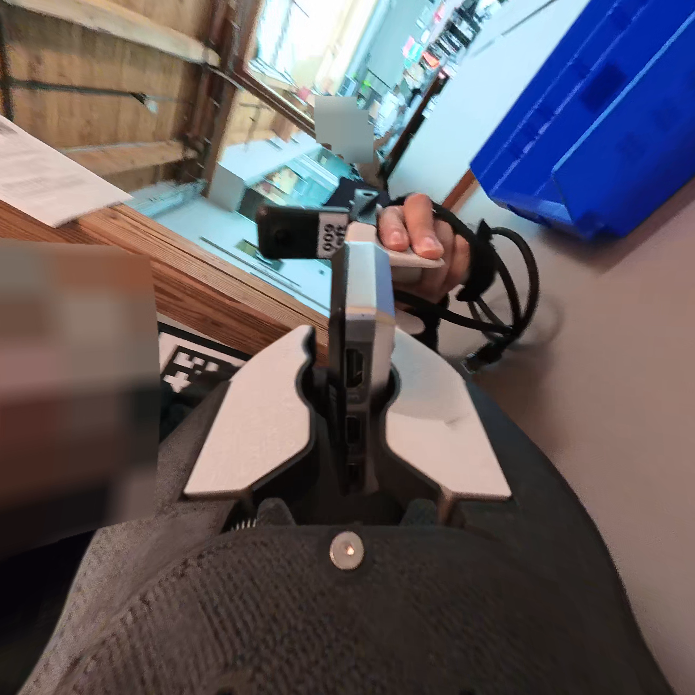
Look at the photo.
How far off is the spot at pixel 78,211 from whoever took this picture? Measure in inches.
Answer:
28
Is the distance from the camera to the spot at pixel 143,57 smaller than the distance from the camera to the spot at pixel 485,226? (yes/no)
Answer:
No.
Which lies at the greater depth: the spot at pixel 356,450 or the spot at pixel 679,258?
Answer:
spot at pixel 679,258
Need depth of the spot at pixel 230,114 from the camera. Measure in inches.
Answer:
173
